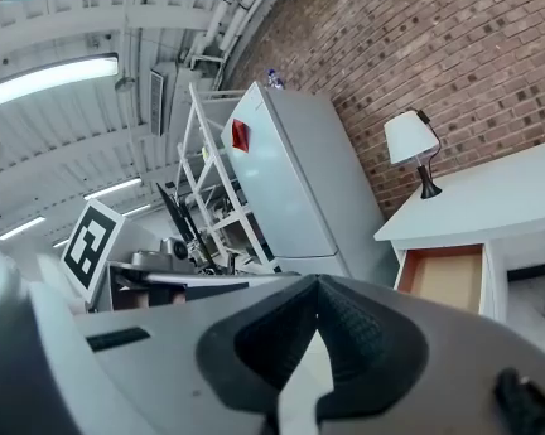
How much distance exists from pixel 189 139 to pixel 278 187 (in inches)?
51.86

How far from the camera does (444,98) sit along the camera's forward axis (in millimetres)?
585

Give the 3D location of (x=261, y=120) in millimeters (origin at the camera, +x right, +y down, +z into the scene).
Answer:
(-64, -444, 819)

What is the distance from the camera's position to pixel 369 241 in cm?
99.0

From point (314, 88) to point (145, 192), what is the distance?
5.300 meters

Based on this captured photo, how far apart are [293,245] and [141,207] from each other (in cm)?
534.4

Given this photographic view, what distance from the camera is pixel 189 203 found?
2791 millimetres

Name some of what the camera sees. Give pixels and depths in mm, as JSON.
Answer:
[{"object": "drawer", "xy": [449, 278], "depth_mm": 489}]

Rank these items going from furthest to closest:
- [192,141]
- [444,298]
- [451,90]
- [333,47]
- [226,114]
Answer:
[192,141] > [226,114] > [333,47] > [451,90] > [444,298]

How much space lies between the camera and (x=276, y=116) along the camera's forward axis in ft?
2.603

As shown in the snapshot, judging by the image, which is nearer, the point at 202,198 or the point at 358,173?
the point at 358,173

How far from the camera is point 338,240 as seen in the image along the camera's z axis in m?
0.864

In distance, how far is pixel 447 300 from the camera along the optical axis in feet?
1.495

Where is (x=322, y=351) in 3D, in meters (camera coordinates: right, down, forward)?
(0.193, 0.611, 0.779)

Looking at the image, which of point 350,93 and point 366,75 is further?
point 350,93

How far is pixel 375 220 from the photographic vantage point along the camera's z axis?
42.09 inches

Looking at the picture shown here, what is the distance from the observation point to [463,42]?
364 millimetres

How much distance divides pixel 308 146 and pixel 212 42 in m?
1.640
